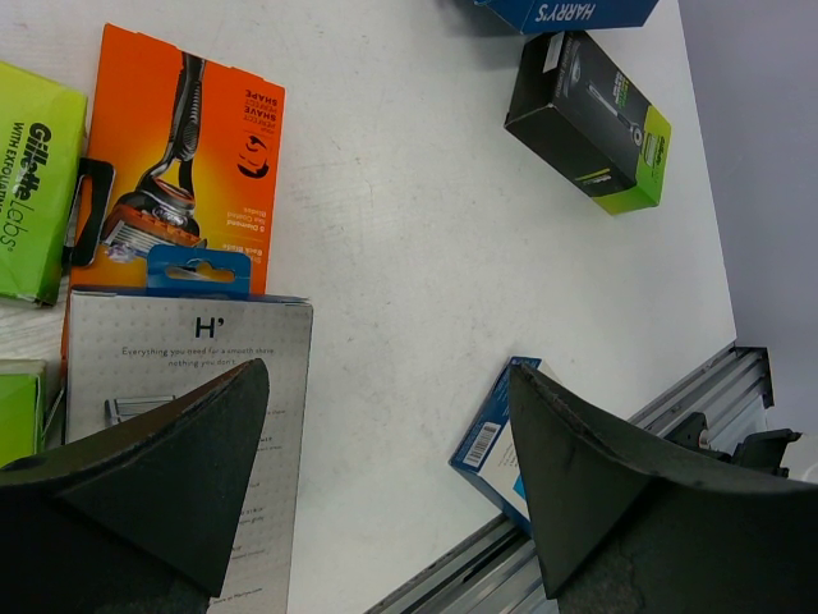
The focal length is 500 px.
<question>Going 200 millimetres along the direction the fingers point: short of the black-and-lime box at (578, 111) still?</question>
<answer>yes</answer>
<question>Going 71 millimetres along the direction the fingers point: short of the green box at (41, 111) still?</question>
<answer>yes</answer>
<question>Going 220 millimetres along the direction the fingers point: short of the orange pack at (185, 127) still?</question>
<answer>no</answer>
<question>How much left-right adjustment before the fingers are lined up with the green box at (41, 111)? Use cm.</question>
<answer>My estimate is 15.6 centimetres to the left.</answer>
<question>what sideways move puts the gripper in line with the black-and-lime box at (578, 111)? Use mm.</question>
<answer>For the black-and-lime box at (578, 111): 150 millimetres to the right.</answer>
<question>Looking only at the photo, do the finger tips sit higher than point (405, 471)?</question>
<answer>Yes.</answer>
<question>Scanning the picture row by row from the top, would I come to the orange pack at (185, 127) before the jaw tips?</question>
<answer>Yes.</answer>
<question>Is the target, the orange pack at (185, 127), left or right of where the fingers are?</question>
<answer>Left, as far as I can tell.</answer>
